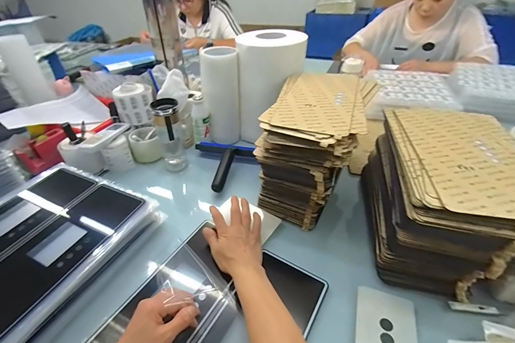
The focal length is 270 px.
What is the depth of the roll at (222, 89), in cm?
77.1
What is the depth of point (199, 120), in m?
0.74
